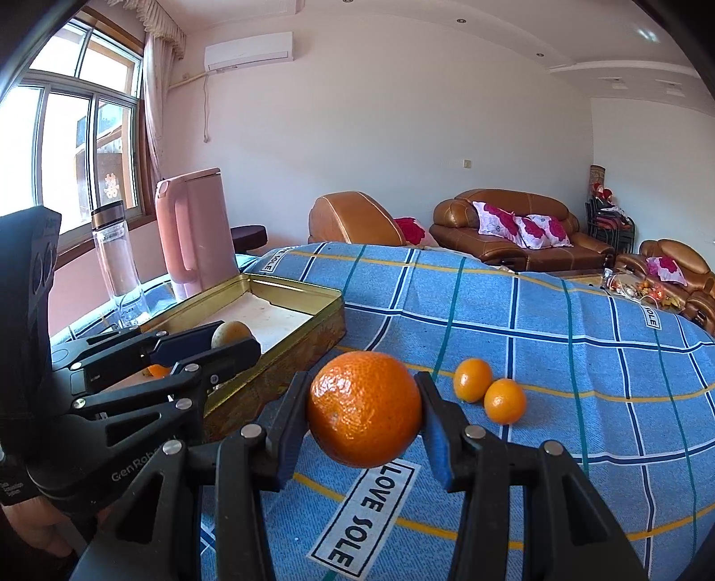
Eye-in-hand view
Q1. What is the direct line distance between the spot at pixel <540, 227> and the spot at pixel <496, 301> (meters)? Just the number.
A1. 2.643

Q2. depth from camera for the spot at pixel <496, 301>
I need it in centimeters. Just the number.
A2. 31.2

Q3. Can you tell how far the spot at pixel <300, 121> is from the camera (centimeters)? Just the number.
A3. 198.4

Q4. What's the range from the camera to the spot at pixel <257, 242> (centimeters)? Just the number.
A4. 194.3

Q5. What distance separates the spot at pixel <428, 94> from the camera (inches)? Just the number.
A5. 80.4

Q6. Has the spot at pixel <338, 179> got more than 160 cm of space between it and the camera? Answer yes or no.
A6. Yes

